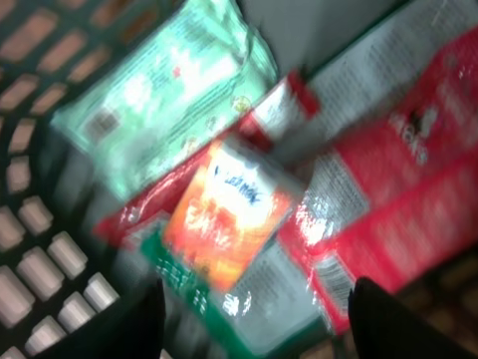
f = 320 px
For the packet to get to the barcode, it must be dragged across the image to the right.
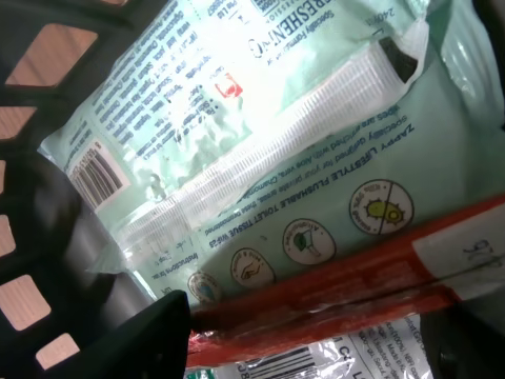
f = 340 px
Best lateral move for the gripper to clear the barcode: right.
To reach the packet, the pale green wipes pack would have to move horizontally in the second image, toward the left.
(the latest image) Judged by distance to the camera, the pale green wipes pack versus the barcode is closer.
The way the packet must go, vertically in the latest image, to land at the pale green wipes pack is down.
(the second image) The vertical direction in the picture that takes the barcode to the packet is up.
